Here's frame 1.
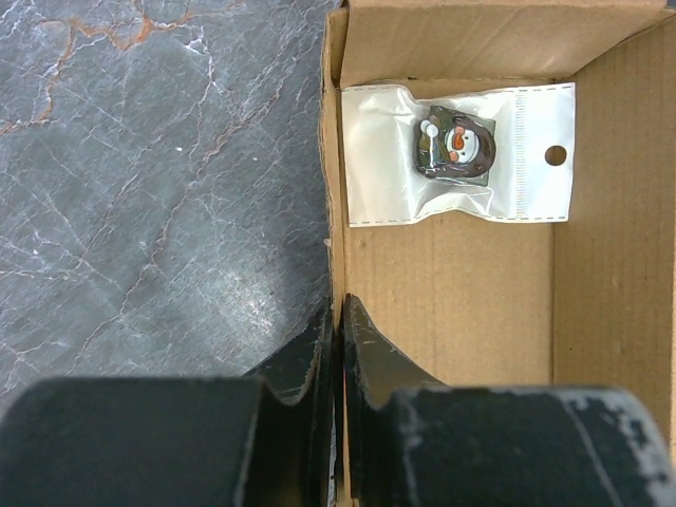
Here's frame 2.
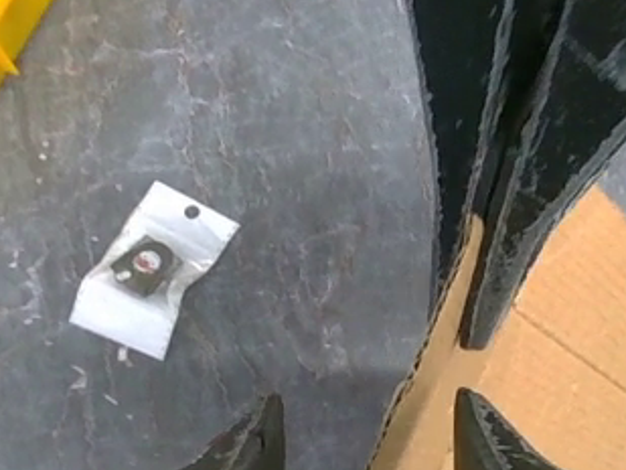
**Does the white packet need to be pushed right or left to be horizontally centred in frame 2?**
right

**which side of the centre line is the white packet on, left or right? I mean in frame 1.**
right

